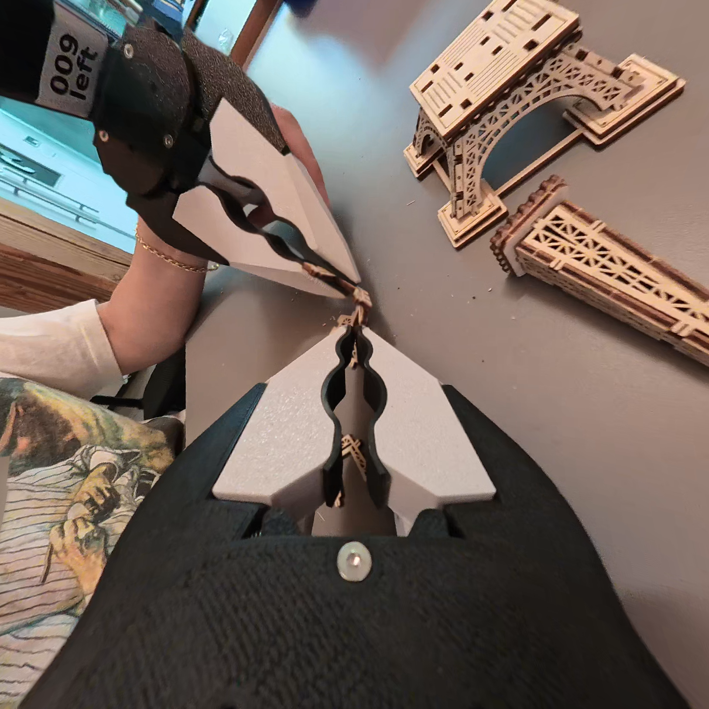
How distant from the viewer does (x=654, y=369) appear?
0.086 metres

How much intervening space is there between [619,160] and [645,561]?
0.128 metres

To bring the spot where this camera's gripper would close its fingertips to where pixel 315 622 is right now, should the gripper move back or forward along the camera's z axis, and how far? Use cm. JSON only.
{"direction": "back", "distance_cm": 11.0}

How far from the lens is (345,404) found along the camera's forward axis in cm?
16.2

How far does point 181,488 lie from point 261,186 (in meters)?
0.132

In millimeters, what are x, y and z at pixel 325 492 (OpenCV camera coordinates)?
(-7, 34, 74)

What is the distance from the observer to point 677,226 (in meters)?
0.091

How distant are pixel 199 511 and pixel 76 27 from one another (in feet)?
0.654

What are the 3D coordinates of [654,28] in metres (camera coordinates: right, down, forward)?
(0.111, -0.121, 0.110)

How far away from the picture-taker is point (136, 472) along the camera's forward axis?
0.299 meters

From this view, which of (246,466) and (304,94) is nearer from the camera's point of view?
(246,466)

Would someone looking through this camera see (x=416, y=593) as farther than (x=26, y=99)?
No

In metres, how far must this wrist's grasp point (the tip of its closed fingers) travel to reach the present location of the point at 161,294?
0.256

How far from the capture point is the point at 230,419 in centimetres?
8.2

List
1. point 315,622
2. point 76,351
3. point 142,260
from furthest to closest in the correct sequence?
1. point 76,351
2. point 142,260
3. point 315,622

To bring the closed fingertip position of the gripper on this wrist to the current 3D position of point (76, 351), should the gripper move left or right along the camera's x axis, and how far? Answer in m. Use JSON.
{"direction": "left", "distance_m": 0.294}

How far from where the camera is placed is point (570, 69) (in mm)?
102

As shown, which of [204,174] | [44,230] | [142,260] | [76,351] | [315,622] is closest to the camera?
[315,622]

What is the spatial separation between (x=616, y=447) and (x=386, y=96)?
256mm

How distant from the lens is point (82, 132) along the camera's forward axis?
386.1cm

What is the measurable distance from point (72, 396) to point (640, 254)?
44.7cm

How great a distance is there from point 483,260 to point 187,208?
0.150 meters

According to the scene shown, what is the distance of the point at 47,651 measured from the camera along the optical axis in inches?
7.86

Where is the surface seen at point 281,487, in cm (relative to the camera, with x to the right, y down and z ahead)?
(-1.6, 2.9, 6.5)

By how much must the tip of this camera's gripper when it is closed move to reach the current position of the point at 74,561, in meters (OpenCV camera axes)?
(-0.222, 0.178, 0.083)

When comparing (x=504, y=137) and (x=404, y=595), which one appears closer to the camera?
(x=404, y=595)

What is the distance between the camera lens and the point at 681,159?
0.095 metres
